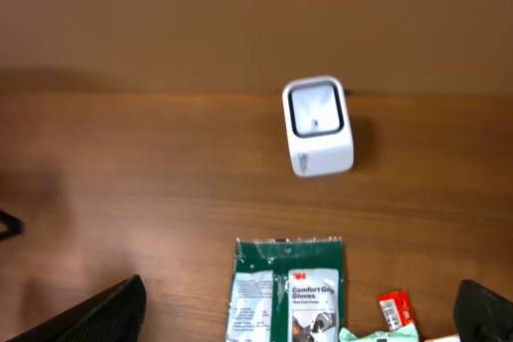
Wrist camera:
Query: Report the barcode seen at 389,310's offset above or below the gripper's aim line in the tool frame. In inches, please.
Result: 8.5 in down
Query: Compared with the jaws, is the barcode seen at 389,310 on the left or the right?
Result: right
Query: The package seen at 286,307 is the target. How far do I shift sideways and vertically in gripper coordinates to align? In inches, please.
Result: 0.7 in left; 8.9 in down
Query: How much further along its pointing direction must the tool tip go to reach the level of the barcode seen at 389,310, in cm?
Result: 19.5 cm
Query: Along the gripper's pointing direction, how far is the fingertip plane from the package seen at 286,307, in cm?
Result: 20.8 cm
